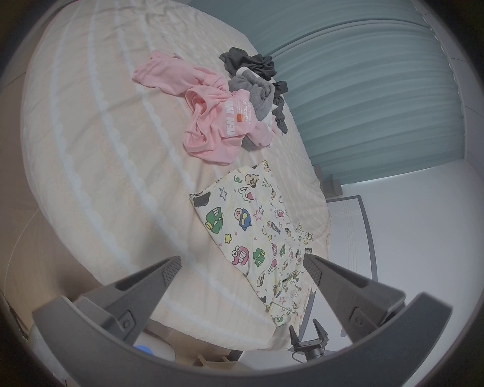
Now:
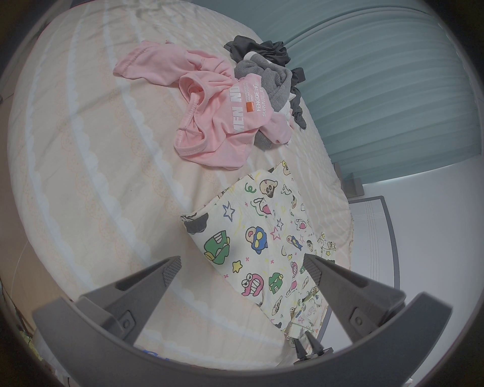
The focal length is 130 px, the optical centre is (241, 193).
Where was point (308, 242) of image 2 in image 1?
[287, 229]
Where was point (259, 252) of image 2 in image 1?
[244, 229]
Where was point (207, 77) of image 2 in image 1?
[208, 91]
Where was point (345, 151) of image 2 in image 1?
[325, 154]
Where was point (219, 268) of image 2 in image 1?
[215, 237]
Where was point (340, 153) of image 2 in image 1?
[320, 155]
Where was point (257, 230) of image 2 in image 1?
[243, 211]
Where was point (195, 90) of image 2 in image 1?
[198, 101]
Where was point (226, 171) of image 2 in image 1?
[220, 166]
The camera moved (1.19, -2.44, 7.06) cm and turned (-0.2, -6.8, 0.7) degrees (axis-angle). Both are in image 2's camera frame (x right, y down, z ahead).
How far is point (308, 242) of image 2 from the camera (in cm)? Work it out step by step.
Match in image 1: (287, 229)
Lens distortion: too large to triangulate
Estimated depth: about 36.8 cm
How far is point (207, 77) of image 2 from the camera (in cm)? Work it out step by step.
Match in image 1: (208, 91)
Lens distortion: too large to triangulate
Estimated depth: about 18.0 cm
